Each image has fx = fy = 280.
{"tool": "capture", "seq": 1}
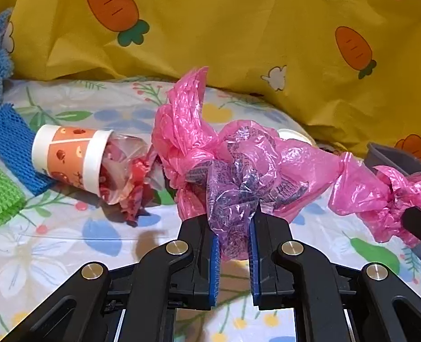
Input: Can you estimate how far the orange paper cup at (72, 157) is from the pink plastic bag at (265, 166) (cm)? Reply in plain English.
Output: The distance separating the pink plastic bag at (265, 166) and the orange paper cup at (72, 157) is roughly 20.0cm.
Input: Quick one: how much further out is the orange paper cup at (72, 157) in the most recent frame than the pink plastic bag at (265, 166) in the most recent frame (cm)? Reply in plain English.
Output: Seen from the camera, the orange paper cup at (72, 157) in the most recent frame lies further off than the pink plastic bag at (265, 166) in the most recent frame by about 12.9cm.
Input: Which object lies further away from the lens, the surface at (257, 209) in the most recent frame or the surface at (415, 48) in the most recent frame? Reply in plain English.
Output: Comparing the surface at (415, 48) in the most recent frame and the surface at (257, 209) in the most recent frame, the more distant object is the surface at (415, 48) in the most recent frame.
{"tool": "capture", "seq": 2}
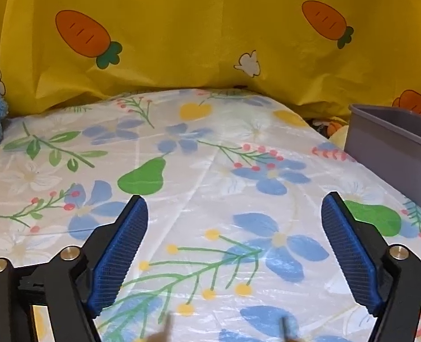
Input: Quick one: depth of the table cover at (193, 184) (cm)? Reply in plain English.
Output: The distance from the camera to the table cover at (193, 184) is 34.2cm.
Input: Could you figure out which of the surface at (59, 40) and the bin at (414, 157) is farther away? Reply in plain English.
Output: Measured from the camera, the farther of the surface at (59, 40) and the bin at (414, 157) is the surface at (59, 40).
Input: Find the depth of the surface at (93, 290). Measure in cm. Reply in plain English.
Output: The range from the camera to the surface at (93, 290) is 6.7cm.
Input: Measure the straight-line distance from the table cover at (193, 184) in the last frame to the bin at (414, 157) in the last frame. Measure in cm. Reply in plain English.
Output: Between the table cover at (193, 184) in the last frame and the bin at (414, 157) in the last frame, the distance is 29.6cm.
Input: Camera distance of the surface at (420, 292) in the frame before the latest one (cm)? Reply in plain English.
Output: The surface at (420, 292) in the frame before the latest one sits 25.4cm from the camera.
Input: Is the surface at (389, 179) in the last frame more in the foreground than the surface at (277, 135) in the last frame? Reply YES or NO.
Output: YES
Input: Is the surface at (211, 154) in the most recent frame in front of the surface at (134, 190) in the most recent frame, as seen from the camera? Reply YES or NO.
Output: NO
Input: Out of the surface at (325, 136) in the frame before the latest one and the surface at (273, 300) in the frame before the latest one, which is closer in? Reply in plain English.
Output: Of the surface at (325, 136) in the frame before the latest one and the surface at (273, 300) in the frame before the latest one, nearest the camera position is the surface at (273, 300) in the frame before the latest one.
